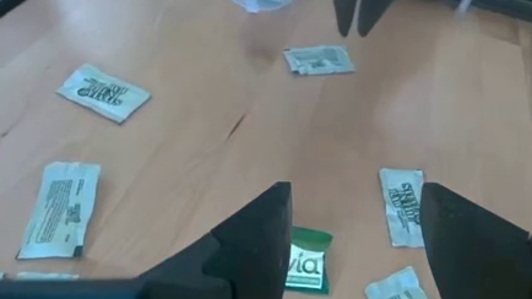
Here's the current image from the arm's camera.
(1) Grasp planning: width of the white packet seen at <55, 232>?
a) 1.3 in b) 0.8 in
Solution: a)
